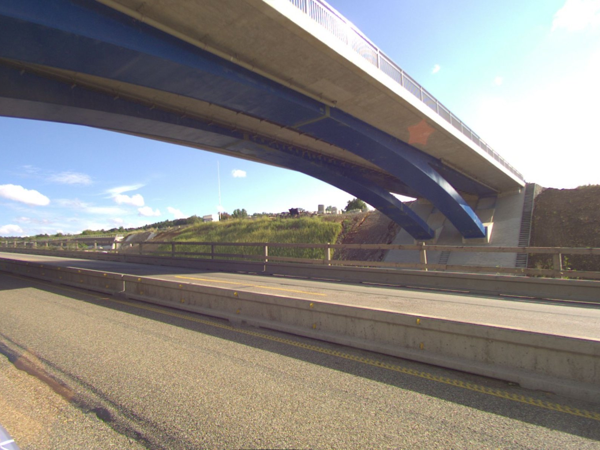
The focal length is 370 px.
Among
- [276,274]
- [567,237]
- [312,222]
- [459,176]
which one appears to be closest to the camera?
[276,274]

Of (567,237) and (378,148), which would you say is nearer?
(378,148)

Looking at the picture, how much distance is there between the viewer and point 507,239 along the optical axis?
3881 centimetres

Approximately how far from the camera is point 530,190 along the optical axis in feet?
148

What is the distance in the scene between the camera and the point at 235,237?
214 ft

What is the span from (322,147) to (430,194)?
1166 cm

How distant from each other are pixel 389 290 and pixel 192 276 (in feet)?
22.7

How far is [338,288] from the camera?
10.9 m

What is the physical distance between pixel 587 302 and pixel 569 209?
36869 millimetres

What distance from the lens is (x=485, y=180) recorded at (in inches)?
1543

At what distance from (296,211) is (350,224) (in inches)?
563

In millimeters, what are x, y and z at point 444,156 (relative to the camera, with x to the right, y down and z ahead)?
(10407, -4841, 27880)

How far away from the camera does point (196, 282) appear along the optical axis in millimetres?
11281

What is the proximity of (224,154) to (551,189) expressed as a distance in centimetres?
3803

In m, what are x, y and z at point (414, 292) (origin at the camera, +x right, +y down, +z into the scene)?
(2.99, 1.73, 10.09)

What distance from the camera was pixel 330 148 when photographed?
938 inches

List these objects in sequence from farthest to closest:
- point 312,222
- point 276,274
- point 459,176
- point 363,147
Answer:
point 312,222 → point 459,176 → point 363,147 → point 276,274

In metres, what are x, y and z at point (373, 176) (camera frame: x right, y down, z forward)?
(6.06, -3.90, 31.58)

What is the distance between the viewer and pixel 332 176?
2761cm

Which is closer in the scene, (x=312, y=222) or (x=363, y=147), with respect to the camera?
(x=363, y=147)

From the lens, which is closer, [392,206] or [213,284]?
[213,284]

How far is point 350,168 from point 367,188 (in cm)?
296

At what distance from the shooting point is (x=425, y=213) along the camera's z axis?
162 feet
